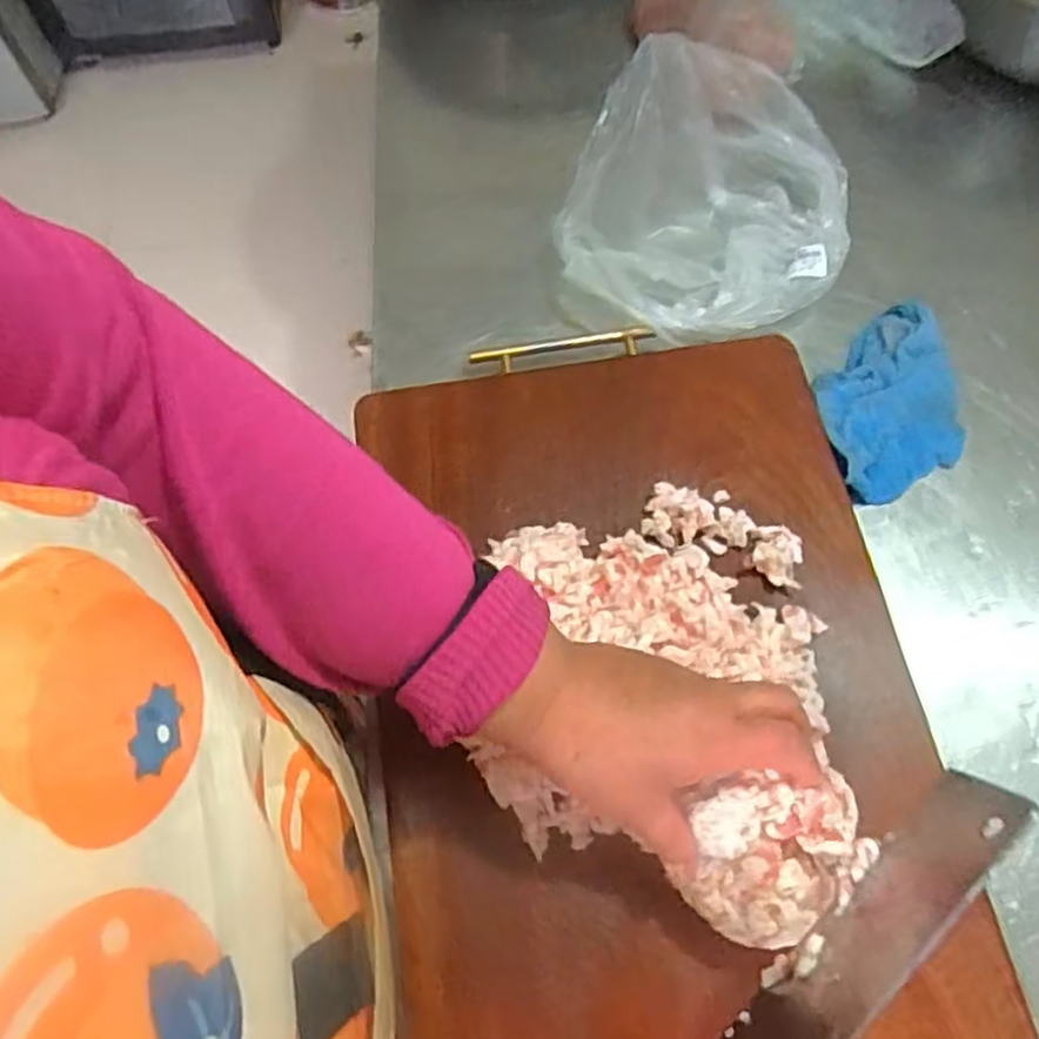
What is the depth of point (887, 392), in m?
0.579
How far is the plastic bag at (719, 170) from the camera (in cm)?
64.0
